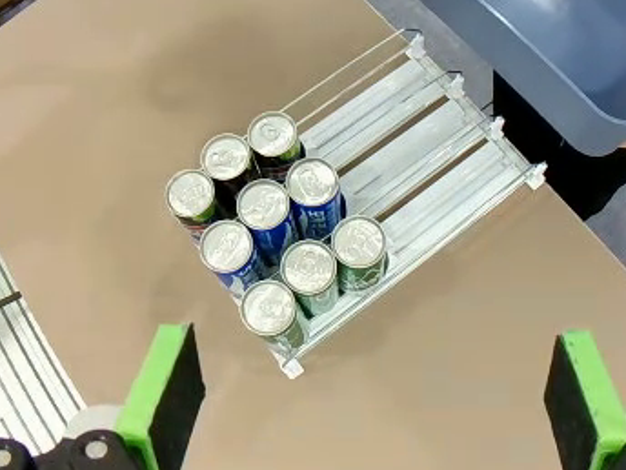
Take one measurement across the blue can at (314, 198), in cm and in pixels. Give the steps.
Actual size ≈ 4.5 cm
Opposite edges: (294, 204), (339, 192)
Size in the image = √((339 − 294)² + (204 − 192)²) = 47 px
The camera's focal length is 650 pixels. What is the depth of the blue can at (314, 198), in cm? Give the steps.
Depth = focal length × actual size ÷ size in the image = 650 × 4.5 ÷ 47 = 62.2 cm
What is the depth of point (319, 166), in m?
0.638
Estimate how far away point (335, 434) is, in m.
0.666
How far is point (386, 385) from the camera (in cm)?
68.6
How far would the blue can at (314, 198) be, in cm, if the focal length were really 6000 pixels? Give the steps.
Depth = focal length × actual size ÷ size in the image = 6000 × 4.5 ÷ 47 = 574.5 cm
